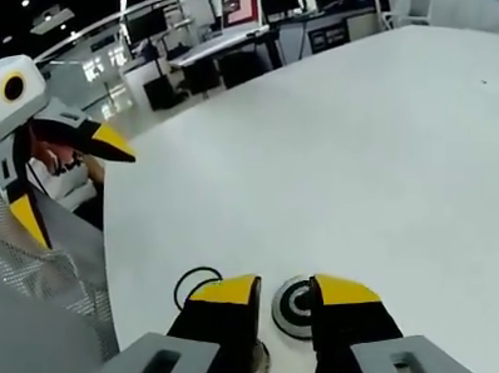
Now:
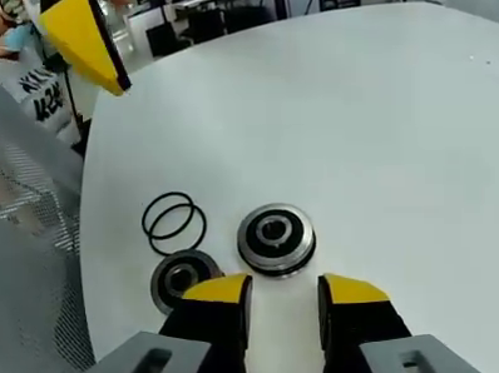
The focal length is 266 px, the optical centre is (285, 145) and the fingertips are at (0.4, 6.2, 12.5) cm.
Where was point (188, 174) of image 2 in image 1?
[209, 238]
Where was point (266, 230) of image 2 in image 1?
[298, 302]
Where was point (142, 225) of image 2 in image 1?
[175, 302]
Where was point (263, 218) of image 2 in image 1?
[295, 290]
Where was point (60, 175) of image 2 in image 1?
[80, 250]
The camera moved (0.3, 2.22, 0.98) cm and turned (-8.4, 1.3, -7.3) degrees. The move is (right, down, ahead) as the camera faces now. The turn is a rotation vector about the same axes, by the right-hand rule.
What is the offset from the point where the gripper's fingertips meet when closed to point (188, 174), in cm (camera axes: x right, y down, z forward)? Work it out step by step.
Match in image 1: (209, 238)
Lens distortion: too large to triangulate
Depth: about 21.0 cm
Right of the camera: about -8.0 cm
Down from the camera: about 2.4 cm
Offset = (right, down, depth) - fingertips = (-8.0, 2.4, 21.0) - (0.4, 6.2, 12.5) = (-8.4, -3.8, 8.5) cm
Between the fingers? no
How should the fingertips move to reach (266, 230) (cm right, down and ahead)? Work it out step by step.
Match in image 1: (298, 302)
Lens distortion: too large to triangulate
Depth: about 13.8 cm
Right of the camera: about -1.0 cm
Down from the camera: about 4.6 cm
Offset = (right, down, depth) - fingertips = (-1.0, 4.6, 13.8) - (0.4, 6.2, 12.5) = (-1.4, -1.6, 1.3) cm
Between the fingers? maybe
